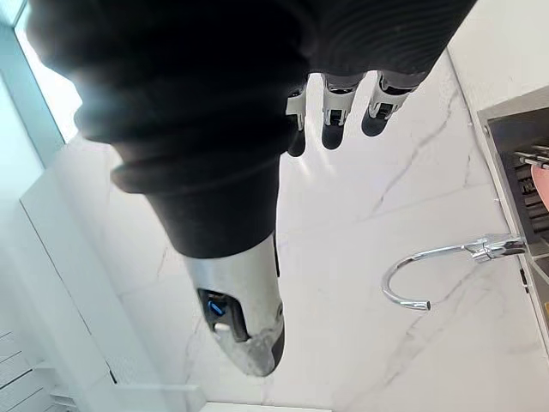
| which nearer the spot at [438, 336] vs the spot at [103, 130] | The spot at [103, 130]. |
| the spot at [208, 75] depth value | 47 mm. |
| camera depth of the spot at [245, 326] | 72 mm. |
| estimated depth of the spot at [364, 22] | 60 mm. |
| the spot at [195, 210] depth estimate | 59 mm. |
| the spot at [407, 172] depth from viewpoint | 526 mm. |
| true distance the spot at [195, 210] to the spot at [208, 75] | 28 mm. |
